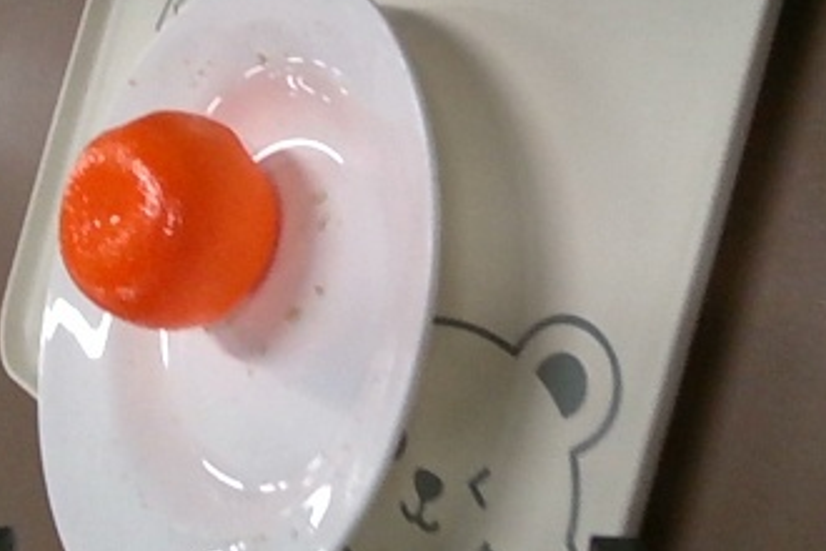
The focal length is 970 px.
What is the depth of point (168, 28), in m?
0.371
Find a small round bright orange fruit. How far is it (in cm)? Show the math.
Position in the image: (171, 211)
Edges: (61, 219), (279, 219)
Span in pixels = 279 − 61 = 218 px
Real span ≈ 7.2 cm
Distance = focal length × real span / span in pixels = 970 × 7.2 / 218 = 32.0 cm
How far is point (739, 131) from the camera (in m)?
0.217
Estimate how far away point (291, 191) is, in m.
0.338
